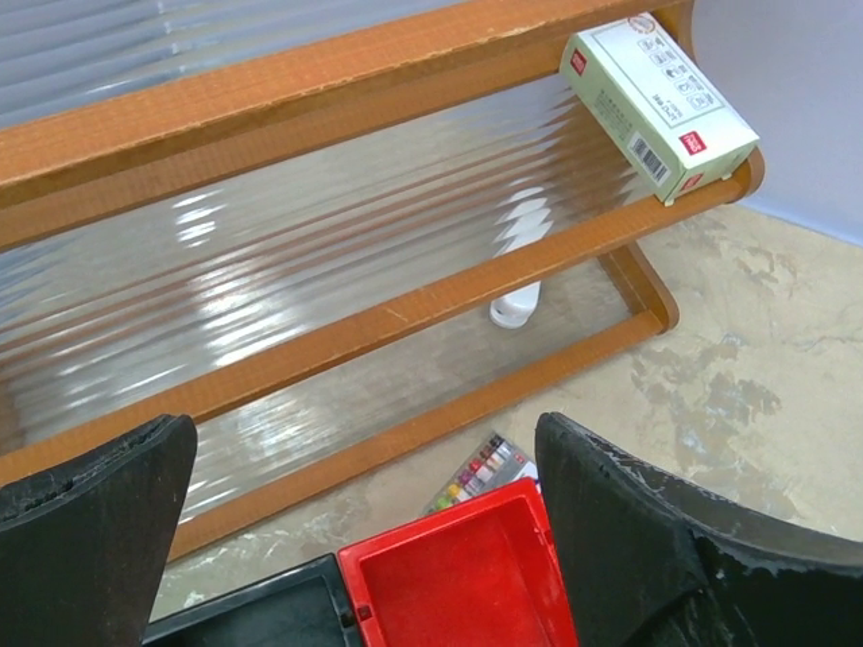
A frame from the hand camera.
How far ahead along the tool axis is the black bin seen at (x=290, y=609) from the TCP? about 1.8 centimetres
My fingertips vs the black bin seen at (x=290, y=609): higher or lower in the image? higher
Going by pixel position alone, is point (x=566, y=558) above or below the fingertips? below
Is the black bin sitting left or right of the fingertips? left
